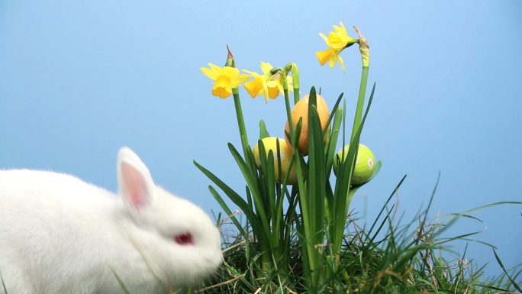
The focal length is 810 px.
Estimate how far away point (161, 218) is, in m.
0.711
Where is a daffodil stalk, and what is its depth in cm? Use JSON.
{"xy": [302, 192], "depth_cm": 73.7}
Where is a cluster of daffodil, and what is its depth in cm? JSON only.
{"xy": [295, 163], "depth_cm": 74.1}
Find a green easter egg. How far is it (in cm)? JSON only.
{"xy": [360, 164], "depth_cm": 77.4}
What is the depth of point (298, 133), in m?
0.732
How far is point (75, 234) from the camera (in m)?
0.698
